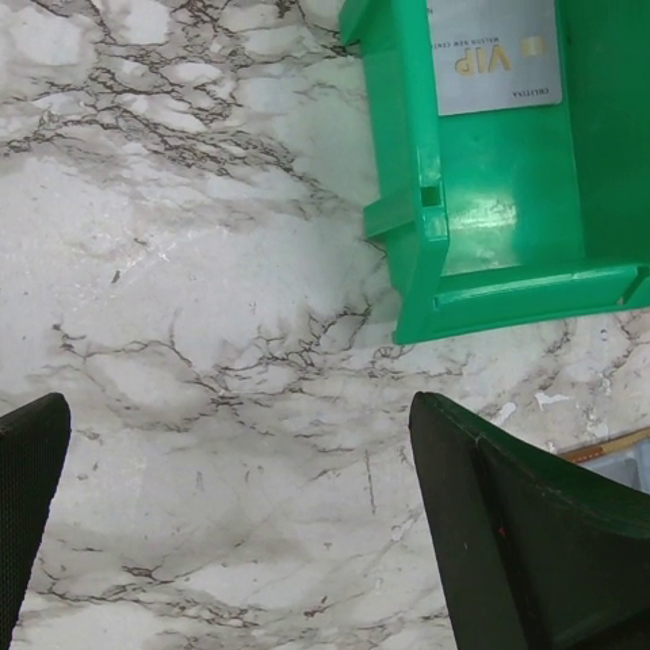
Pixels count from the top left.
Q: If this image were split down the middle into two tiles, which tile would lack the part of the green bin seen at column 551, row 206, left or right?
A: left
Q: Which way should the camera pan to push the green bin seen at column 551, row 206 further from the centre of the view, left or right?
A: left
